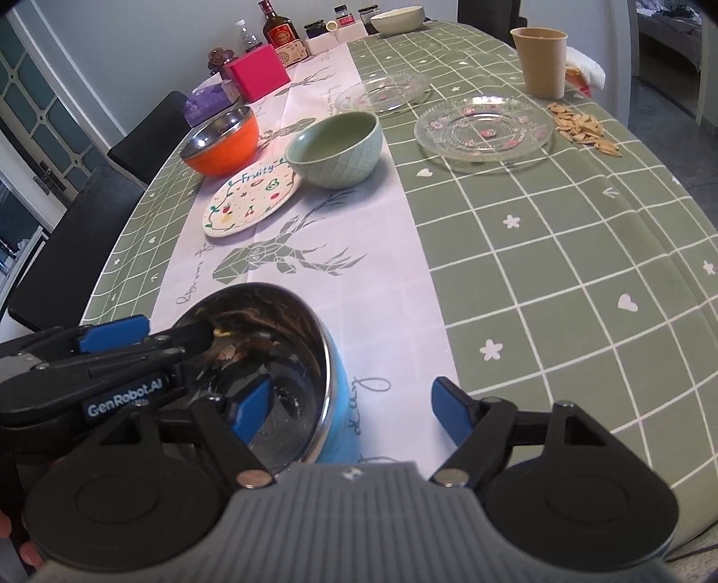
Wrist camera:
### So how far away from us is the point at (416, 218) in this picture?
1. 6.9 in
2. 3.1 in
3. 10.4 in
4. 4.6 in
3

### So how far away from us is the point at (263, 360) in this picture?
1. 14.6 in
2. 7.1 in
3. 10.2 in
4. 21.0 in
2

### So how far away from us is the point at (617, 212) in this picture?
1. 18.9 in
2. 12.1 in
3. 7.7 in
3

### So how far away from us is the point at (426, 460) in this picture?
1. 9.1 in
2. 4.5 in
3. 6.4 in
3

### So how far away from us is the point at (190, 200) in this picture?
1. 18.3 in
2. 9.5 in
1

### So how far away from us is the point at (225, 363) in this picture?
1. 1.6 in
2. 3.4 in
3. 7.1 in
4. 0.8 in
3

